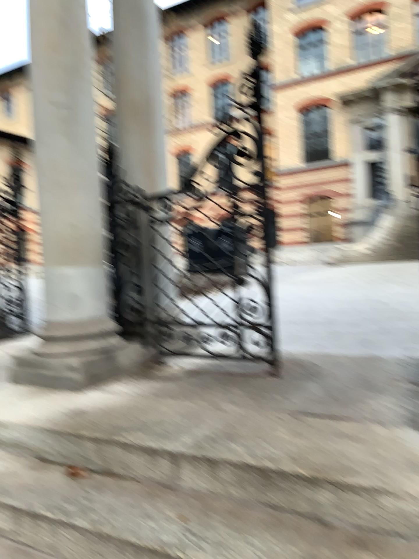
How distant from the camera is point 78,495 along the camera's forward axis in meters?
1.60

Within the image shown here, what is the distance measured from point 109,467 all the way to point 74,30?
2.35 meters

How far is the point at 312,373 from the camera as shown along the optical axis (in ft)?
8.30

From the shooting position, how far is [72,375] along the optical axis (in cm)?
253

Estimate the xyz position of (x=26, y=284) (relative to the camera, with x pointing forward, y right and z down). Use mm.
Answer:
(4777, -1873, 108)

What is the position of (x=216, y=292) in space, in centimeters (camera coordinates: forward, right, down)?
(280, 5, 12)

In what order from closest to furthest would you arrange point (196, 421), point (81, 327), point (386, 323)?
point (196, 421) → point (81, 327) → point (386, 323)

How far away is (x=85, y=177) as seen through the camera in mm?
2717

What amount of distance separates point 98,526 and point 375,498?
0.83m

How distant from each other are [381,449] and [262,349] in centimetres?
125

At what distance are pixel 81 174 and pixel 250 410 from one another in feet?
5.40

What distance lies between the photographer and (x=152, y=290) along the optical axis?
131 inches

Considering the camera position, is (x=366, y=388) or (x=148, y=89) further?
(x=148, y=89)

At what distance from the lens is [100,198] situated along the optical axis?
282 centimetres

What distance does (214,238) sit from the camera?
2777 millimetres

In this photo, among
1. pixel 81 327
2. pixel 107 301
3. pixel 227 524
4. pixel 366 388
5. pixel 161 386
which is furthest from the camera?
pixel 107 301

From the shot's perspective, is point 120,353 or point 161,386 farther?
point 120,353

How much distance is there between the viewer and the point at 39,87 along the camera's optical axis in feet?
8.61

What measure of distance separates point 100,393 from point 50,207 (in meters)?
1.07

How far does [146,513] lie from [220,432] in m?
0.40

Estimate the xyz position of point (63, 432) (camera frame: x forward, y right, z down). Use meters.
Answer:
(1.95, -0.61, 0.67)

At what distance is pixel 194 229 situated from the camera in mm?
2842
